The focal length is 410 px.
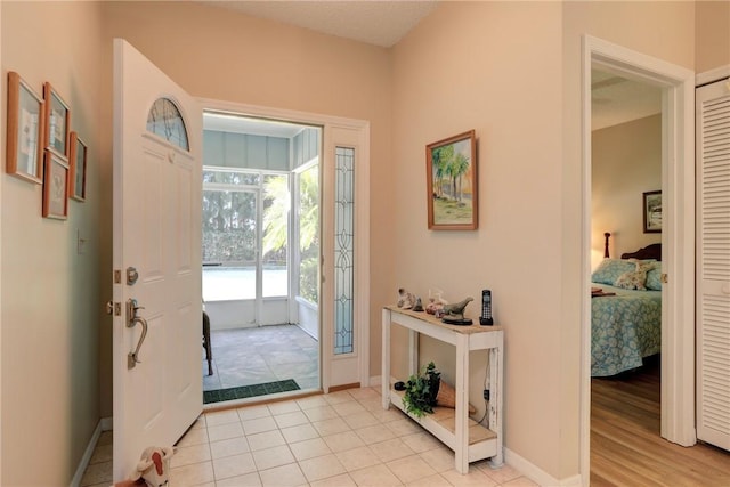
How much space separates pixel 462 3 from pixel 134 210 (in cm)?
238

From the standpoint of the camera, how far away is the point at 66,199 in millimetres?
1821

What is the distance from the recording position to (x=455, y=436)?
224 cm

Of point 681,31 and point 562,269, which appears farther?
point 681,31

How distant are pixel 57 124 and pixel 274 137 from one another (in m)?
4.31

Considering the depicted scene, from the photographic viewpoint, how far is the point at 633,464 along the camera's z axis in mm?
2268

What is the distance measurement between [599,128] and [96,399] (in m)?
6.30

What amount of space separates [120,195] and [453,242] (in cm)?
197

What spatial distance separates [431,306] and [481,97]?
1361mm

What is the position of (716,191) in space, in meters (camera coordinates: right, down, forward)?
(2.04, -0.30, 2.35)

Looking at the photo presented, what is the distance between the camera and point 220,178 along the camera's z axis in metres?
5.70

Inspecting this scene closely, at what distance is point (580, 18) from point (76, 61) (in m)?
2.54

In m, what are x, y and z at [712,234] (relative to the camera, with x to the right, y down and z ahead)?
(2.04, -0.05, 2.38)

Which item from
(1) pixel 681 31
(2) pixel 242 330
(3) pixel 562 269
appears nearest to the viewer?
(3) pixel 562 269

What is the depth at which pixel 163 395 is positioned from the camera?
91.7 inches

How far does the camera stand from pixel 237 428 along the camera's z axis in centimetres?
270

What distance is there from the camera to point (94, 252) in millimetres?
2443

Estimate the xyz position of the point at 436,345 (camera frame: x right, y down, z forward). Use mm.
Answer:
(526, 749, 2994)

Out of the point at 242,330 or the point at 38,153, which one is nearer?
the point at 38,153

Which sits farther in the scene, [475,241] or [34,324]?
[475,241]

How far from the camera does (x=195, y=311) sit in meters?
2.78

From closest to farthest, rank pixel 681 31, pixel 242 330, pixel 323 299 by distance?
pixel 681 31 → pixel 323 299 → pixel 242 330

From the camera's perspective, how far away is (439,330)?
2432 millimetres
